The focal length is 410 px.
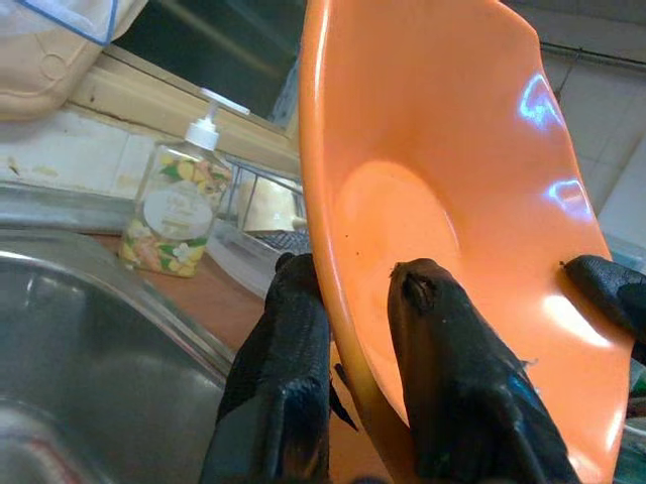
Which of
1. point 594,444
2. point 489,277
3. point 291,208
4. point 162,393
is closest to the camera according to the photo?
point 594,444

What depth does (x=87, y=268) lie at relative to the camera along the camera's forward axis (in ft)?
1.083

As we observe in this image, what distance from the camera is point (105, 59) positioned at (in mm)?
408

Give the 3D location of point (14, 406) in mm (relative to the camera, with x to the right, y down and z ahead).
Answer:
(-251, 129, 324)

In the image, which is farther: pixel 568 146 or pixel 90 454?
pixel 90 454

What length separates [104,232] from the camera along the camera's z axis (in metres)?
0.407

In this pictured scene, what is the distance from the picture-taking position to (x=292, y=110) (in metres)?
0.725

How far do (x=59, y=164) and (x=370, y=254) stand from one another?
0.372m

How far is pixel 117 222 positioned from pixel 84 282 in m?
0.116

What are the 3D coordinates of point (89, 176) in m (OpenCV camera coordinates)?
(-0.245, -0.070, 0.415)

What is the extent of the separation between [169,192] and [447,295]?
0.337 meters

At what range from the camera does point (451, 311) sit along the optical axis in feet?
0.238

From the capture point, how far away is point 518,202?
0.663 feet

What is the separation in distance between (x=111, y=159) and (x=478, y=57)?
0.390 metres

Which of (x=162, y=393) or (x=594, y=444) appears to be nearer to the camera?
(x=594, y=444)

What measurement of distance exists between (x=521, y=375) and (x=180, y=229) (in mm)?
360

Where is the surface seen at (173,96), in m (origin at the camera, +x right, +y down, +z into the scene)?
(-0.183, -0.177, 0.478)

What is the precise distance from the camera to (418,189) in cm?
18.1

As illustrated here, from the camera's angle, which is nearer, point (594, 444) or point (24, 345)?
point (594, 444)

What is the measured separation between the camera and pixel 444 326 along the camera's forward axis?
0.230 feet

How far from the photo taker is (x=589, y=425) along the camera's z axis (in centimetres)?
15.9

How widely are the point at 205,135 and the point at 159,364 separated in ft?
0.676

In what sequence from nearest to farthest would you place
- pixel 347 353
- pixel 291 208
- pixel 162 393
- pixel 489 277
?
pixel 347 353, pixel 489 277, pixel 162 393, pixel 291 208
